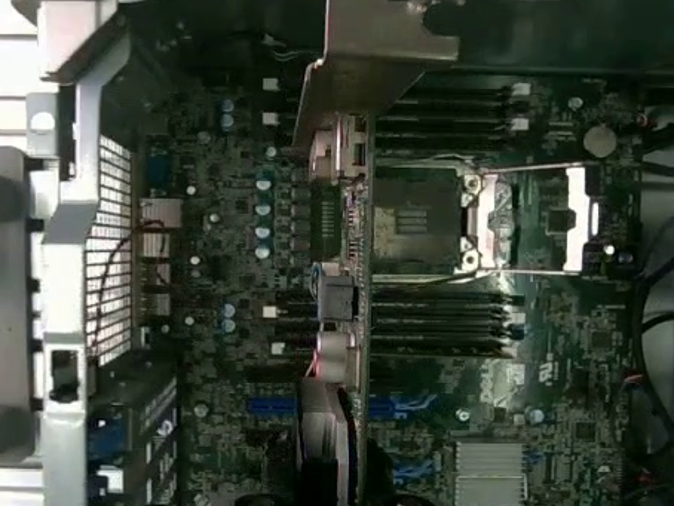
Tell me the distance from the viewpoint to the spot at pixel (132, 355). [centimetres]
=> Maybe 31.7 cm.
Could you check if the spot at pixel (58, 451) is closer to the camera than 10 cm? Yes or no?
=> no
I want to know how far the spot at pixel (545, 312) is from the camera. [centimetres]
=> Approximately 37.3 cm.
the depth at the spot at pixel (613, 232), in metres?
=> It's about 0.375 m away.
